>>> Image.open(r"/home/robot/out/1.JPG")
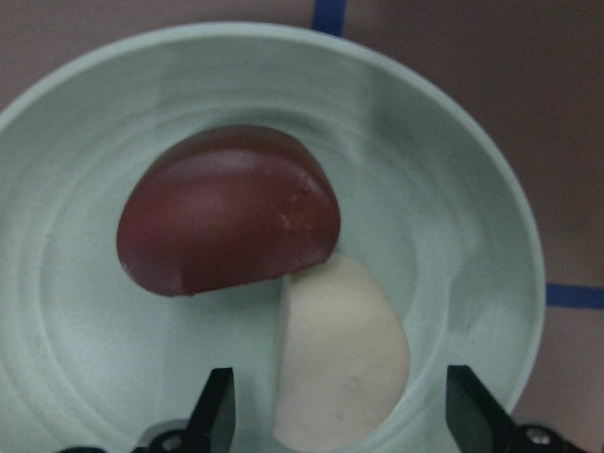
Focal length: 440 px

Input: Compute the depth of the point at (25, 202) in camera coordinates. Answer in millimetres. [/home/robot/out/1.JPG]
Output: The depth of the point at (25, 202) is 136 millimetres.
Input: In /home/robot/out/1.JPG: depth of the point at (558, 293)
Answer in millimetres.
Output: From the look of it, the point at (558, 293) is 176 millimetres from the camera.
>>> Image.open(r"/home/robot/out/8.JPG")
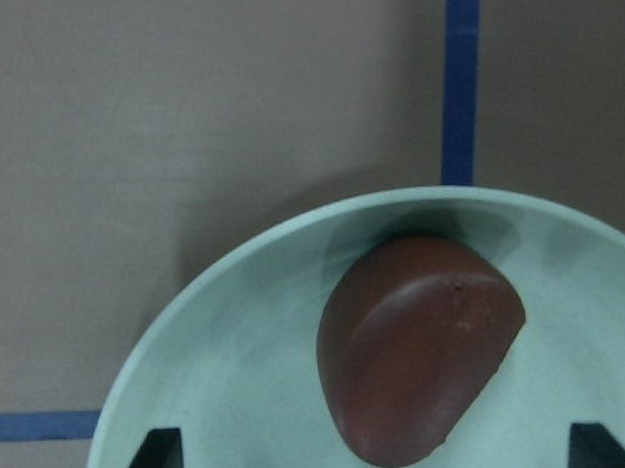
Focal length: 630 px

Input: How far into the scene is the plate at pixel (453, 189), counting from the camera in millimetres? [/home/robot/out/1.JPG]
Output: The plate at pixel (453, 189) has a depth from the camera of 144 millimetres.
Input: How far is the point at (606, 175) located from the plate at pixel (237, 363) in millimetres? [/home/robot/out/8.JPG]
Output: From the point at (606, 175) to the plate at pixel (237, 363) it is 128 millimetres.
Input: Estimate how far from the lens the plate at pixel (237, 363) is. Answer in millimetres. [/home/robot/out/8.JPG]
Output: The estimated depth of the plate at pixel (237, 363) from the camera is 196 millimetres.
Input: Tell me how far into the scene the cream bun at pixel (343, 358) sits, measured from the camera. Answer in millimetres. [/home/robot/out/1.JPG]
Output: The cream bun at pixel (343, 358) lies at roughly 131 millimetres from the camera.
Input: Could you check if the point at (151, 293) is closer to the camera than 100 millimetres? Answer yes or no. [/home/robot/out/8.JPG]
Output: no
